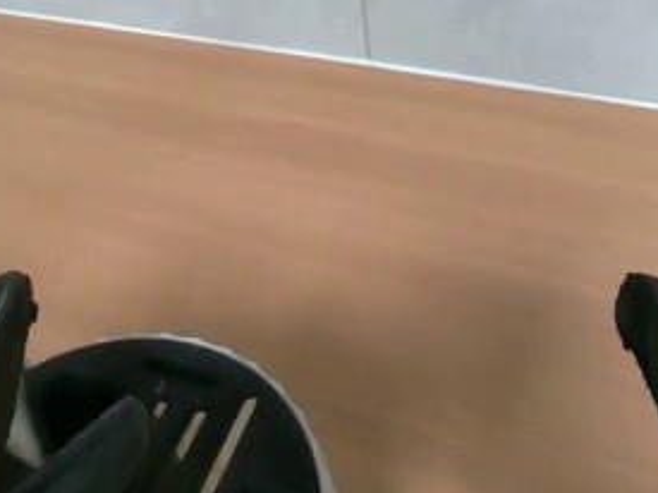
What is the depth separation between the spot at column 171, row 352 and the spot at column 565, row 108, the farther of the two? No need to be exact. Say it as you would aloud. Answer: thirty-nine centimetres
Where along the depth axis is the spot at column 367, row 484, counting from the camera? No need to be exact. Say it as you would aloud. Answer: forty-six centimetres
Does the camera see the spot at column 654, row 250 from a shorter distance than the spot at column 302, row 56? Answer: yep
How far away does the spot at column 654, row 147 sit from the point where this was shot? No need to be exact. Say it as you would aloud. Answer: sixty-three centimetres
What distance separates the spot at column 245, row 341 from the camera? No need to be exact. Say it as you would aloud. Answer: fifty-five centimetres
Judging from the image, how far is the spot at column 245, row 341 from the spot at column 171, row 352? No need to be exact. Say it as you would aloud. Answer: twenty-seven centimetres
